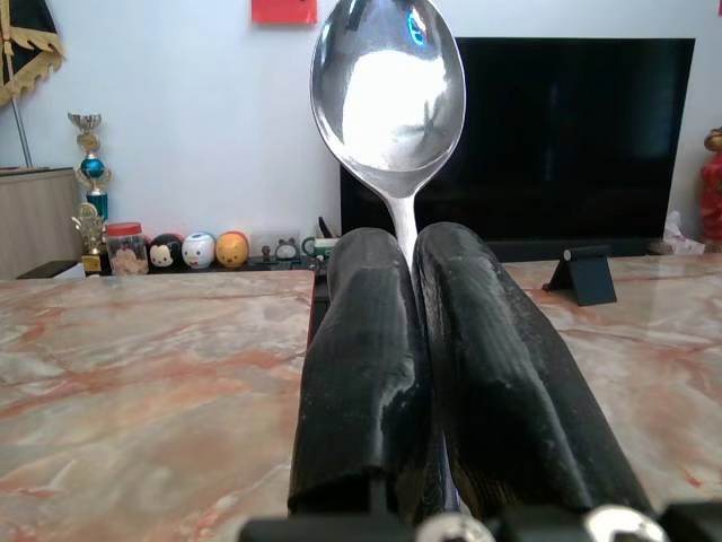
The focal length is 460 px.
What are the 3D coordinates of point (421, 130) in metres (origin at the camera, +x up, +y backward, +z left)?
(0.035, -0.115, -0.014)

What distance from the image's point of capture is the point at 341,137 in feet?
0.367

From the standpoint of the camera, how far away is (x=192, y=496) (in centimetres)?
32.4

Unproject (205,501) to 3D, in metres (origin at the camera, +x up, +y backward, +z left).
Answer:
(-0.167, -0.319, 0.113)

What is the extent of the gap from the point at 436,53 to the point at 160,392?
45.2cm

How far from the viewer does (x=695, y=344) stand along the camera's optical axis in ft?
1.743

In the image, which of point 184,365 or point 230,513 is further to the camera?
point 184,365

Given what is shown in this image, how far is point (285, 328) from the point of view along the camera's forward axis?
61.3 cm

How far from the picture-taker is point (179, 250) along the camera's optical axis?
149.0 cm

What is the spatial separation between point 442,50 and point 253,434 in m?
0.363

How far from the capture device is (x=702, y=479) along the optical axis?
12.91 inches

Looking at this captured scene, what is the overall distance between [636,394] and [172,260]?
4.505 feet

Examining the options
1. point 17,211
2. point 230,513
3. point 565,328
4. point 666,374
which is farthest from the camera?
point 17,211

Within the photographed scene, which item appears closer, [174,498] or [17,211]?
[174,498]

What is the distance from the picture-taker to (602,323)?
0.597 metres

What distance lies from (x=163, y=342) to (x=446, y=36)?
1.831 ft

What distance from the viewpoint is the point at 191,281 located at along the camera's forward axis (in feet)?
2.726

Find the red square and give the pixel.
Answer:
(284, 10)
